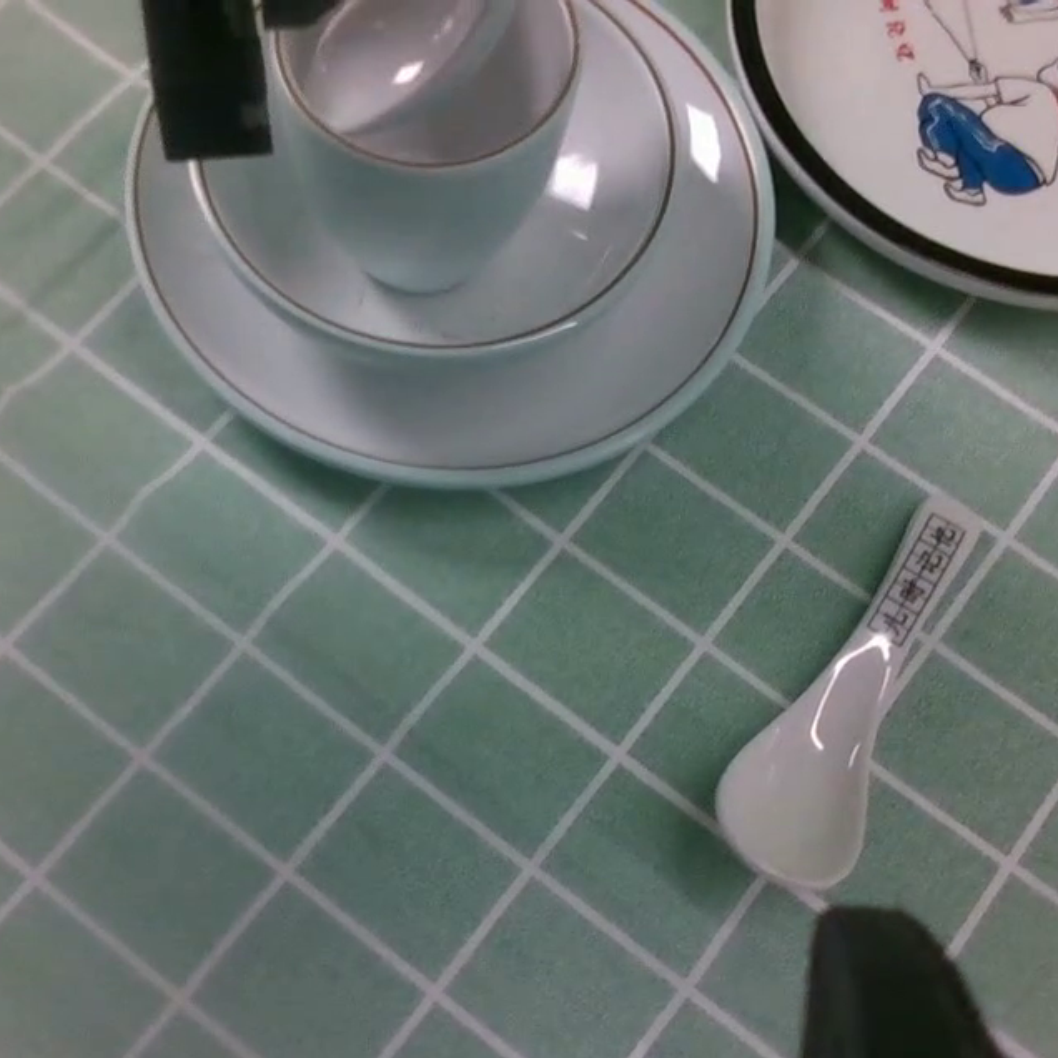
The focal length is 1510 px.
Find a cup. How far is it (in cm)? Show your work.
Position in the image: (425, 185)
Endpoints: (293, 171), (564, 131)
Size in pixels = √((564 - 293)² + (171 - 131)²) = 274 px
True size ≈ 6.7 cm
Distance = focal length · true size / size in pixels = 1510 · 6.7 / 274 = 36.9 cm
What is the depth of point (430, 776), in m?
0.389
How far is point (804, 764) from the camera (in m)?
0.384
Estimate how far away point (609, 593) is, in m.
0.410
